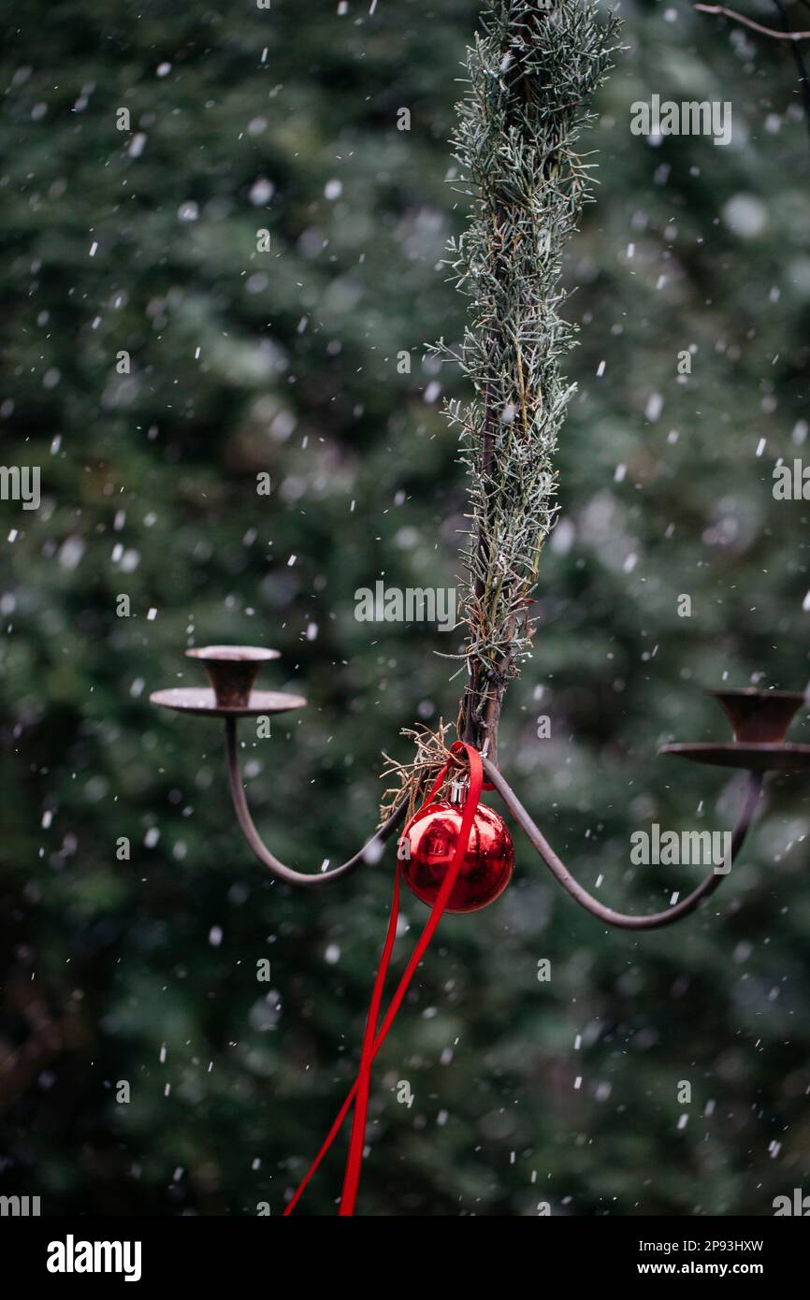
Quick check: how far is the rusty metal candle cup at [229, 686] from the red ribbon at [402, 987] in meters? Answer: 0.19 m.
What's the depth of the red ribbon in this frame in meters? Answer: 0.72 m.
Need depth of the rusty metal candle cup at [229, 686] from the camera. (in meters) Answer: 0.69 m.
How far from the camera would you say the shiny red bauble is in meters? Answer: 0.74 m.
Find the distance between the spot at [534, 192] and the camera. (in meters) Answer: 0.73 m.
